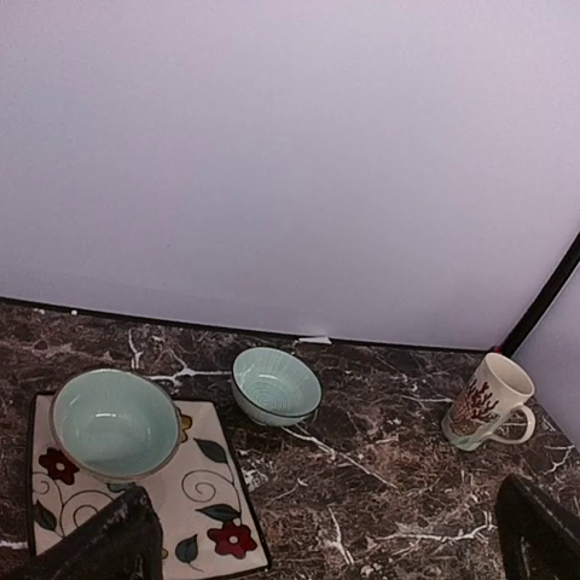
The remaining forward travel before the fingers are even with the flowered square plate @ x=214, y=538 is 5.6 inches.
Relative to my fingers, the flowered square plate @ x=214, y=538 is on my left.
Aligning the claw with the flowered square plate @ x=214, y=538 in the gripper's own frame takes 3.9 inches to the left and 9.8 inches down.
